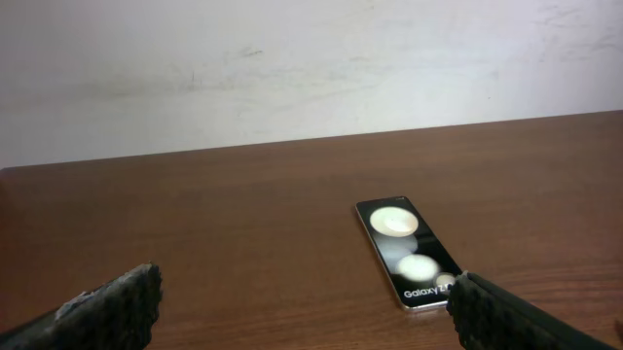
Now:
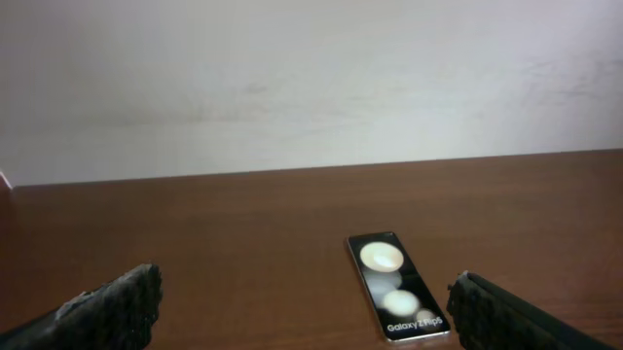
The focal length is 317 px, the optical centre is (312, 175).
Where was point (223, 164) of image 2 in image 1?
[220, 138]
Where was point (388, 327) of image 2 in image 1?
[405, 293]
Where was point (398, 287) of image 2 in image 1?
[414, 251]
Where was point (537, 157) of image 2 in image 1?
[557, 120]
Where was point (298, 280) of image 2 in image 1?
[302, 249]
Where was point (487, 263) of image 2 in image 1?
[511, 225]
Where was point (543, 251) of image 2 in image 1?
[573, 210]
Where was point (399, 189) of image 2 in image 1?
[409, 155]
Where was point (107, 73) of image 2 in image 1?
[90, 41]
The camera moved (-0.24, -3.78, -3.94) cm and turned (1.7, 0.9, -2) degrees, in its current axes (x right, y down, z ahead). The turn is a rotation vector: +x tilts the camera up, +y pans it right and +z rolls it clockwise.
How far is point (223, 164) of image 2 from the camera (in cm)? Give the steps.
Match in image 1: (220, 138)
Lens distortion: small
With the camera's turn undone = (220, 138) rotated by (-1.7, -0.9, 2) degrees = (216, 144)
Disparity in y = 144 - 164 = -20 px
Pixels from centre = 144 - 175 = -31 px
Depth = (focal length * move down - pixels from centre * move ahead) / disparity = (317 * (-3.78) - (-31) * (-3.94)) / (-20) = (-1198.26 - 122.14) / (-20) = -1320.4 / (-20) = 66.0 cm
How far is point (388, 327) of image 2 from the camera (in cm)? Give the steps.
Match in image 1: (405, 293)
Lens distortion: small
With the camera's turn undone = (405, 293) rotated by (-1.7, -0.9, 2) degrees = (396, 306)
Disparity in y = 306 - 327 = -21 px
Pixels from centre = 306 - 175 = 131 px
Depth = (focal length * move down - pixels from centre * move ahead) / disparity = (317 * (-3.78) - 131 * (-3.94)) / (-21) = (-1198.26 - (-516.14)) / (-21) = -682.12 / (-21) = 32.5 cm
